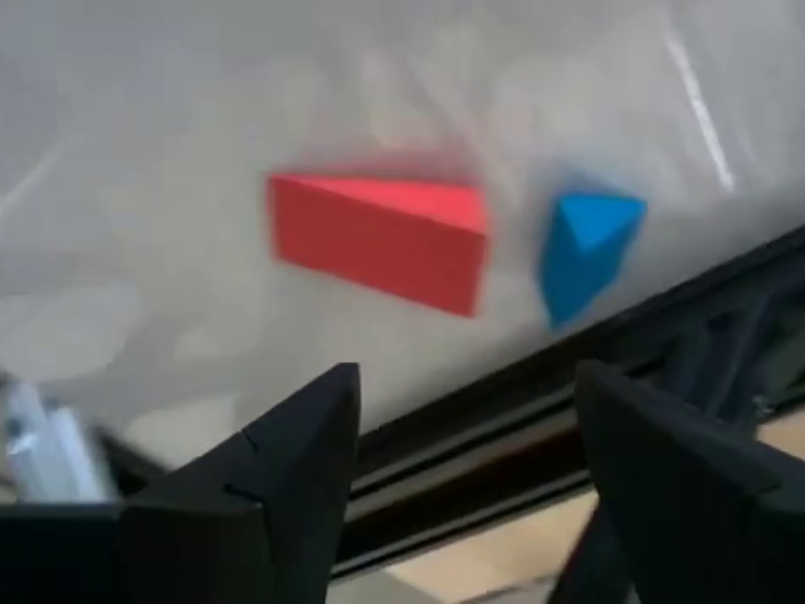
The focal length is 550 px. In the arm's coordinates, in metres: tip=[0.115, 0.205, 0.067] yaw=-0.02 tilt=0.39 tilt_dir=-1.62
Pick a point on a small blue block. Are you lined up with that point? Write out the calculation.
Small blue block: pixel (594, 218)
Spot straight below the gripper: (471, 217)
Offset right in the picture ≈ 0.036 m
Offset up in the picture ≈ -0.003 m
Picture right, in the arm's axes = (cos(yaw), sin(yaw)) = (cos(-0.02), sin(-0.02)) = (1.000, -0.020)
Picture up, in the arm's axes = (-sin(yaw), cos(yaw)) = (0.020, 1.000)
Move = offset right × picture right + offset up × picture up = 0.036 × (1.000, -0.020) + (-0.003) × (0.020, 1.000) = (0.036, -0.004) m
Goal = tip + move = (0.115, 0.205) + (0.036, -0.004) = (0.151, 0.201) m
Length of the move = √(0.036² + (-0.004)²) = 0.036 m
Lined up (within 0.02 m)? 0.036 ≥ 0.02, so no
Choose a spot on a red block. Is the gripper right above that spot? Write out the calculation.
Red block: pixel (393, 234)
Spot straight below the gripper: (471, 217)
Offset right in the picture ≈ -0.022 m
Offset up in the picture ≈ -0.006 m
Picture right, in the arm's axes = (cos(yaw), sin(yaw)) = (cos(-0.02), sin(-0.02)) = (1.000, -0.020)
Picture up, in the arm's axes = (-sin(yaw), cos(yaw)) = (0.020, 1.000)
Move = offset right × picture right + offset up × picture up = -0.022 × (1.000, -0.020) + (-0.006) × (0.020, 1.000) = (-0.022, -0.006) m
Goal = tip + move = (0.115, 0.205) + (-0.022, -0.006) = (0.093, 0.199) m
Length of the move = √((-0.022)² + (-0.006)²) = 0.023 m
Lined up (within 0.02 m)? 0.023 ≥ 0.02, so no
